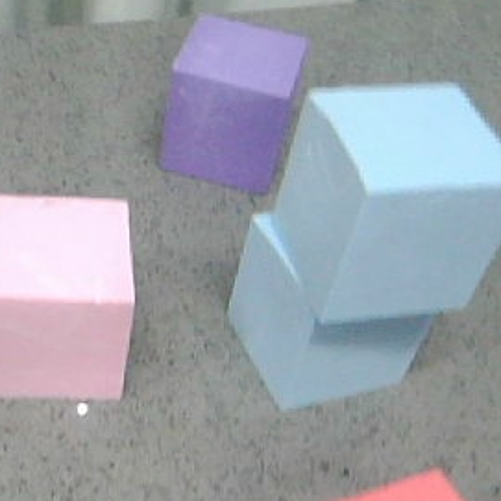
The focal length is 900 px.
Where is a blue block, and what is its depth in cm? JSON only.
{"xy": [311, 361], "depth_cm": 36.1}
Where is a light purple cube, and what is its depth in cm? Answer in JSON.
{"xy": [237, 71], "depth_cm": 44.5}
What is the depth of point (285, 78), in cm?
44.5
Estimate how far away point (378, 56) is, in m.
0.587
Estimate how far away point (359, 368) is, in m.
0.380
